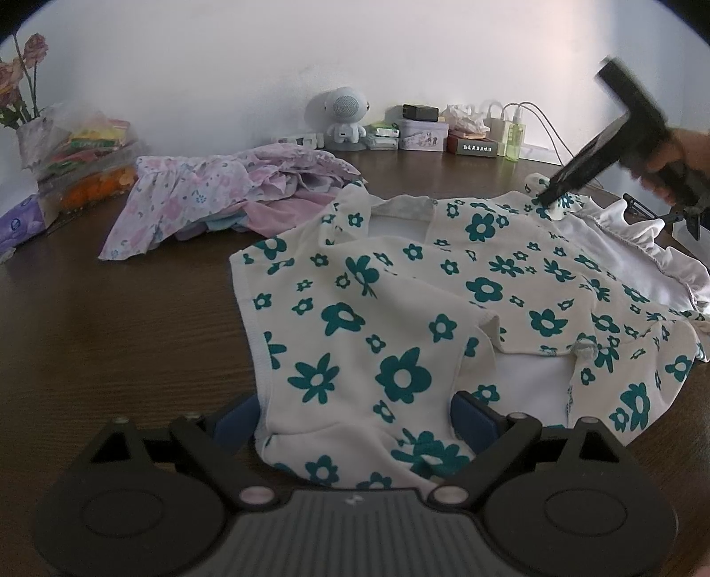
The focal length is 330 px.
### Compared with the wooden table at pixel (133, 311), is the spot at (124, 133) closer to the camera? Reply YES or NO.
NO

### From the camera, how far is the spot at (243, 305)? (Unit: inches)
Its depth is about 8.3 inches.

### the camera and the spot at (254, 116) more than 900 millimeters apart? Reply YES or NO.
NO

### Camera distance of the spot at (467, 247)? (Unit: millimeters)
Maybe 264 millimeters.

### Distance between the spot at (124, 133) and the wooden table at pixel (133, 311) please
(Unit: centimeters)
51.1 centimeters or so.

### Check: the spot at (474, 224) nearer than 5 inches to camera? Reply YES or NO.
NO

